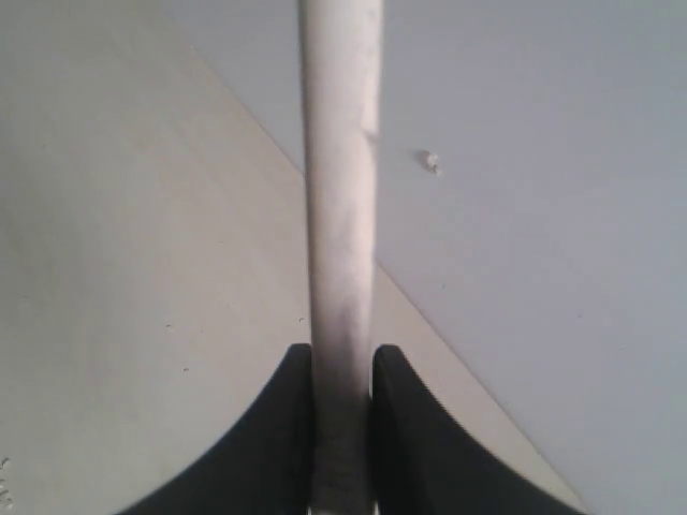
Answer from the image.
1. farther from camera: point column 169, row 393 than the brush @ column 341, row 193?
Yes.
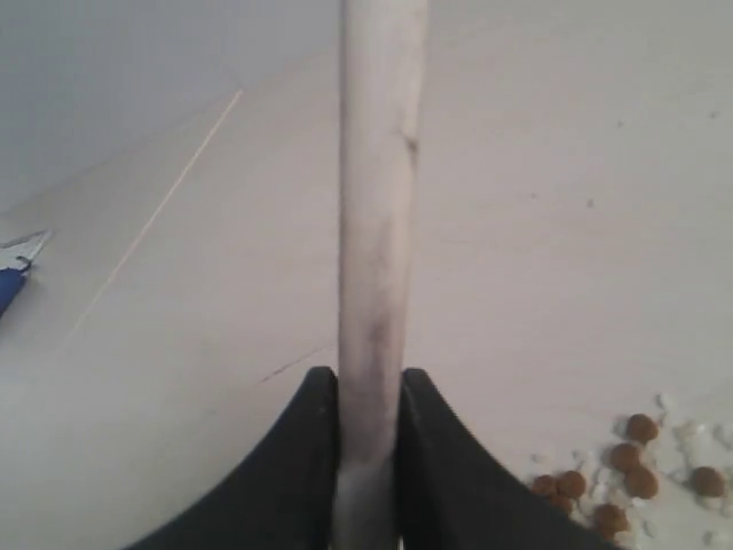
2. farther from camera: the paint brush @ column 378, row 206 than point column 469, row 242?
No.
